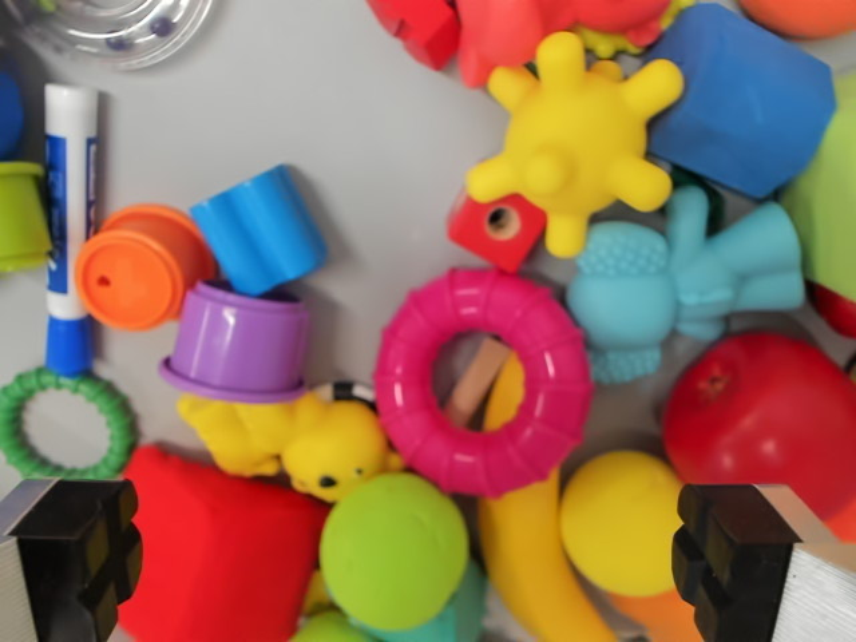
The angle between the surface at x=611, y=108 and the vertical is 65 degrees.
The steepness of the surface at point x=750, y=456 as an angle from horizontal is 23 degrees.
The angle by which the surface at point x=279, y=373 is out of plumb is 40 degrees.
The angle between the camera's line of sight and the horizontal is 72 degrees.
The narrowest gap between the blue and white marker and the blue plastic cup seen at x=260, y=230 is 4.7cm.
